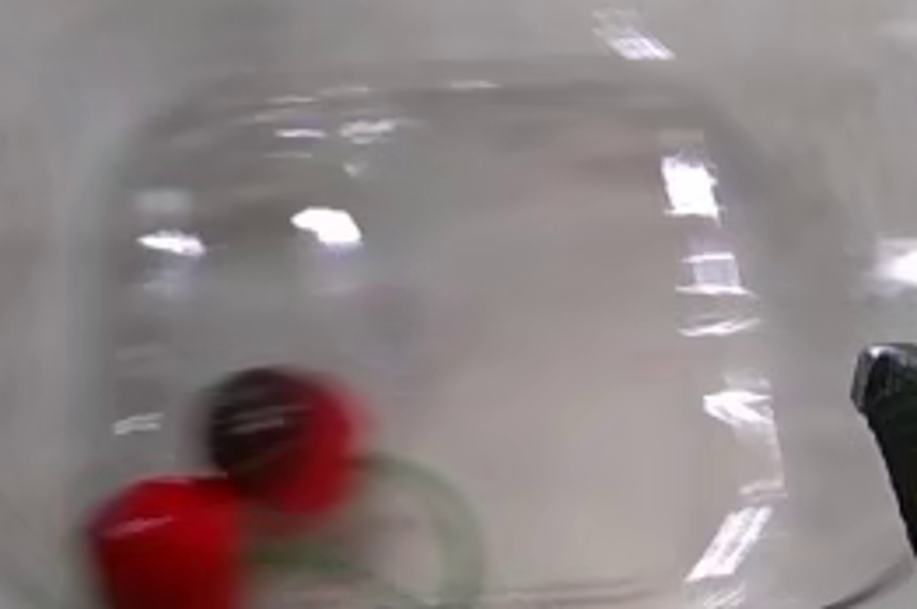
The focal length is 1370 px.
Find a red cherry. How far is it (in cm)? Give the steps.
Position in the image: (169, 530)
Edge pixels: (96, 558), (239, 558)
Span in pixels = 239 - 96 = 143 px
Physical span ≈ 2.6 cm
Distance from the camera = focal length * physical span / span in pixels = 1370 * 2.6 / 143 = 24.9 cm
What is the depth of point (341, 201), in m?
0.28
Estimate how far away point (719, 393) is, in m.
0.26
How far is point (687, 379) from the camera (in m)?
0.26
